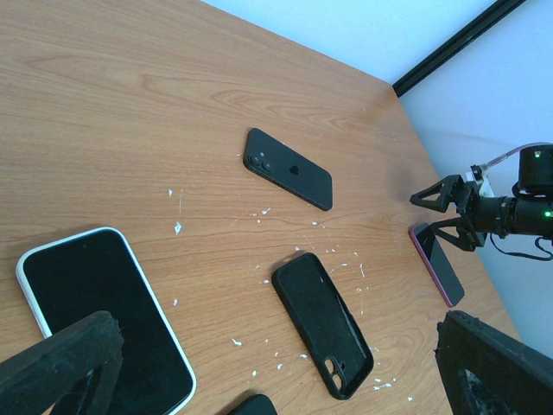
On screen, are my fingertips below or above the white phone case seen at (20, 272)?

Below.

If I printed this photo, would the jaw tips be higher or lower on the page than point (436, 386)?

Higher.

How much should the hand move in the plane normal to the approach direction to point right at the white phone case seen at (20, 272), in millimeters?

Left by 173 millimeters / down by 62 millimeters.

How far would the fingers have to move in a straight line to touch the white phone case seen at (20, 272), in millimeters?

Approximately 216 millimeters.

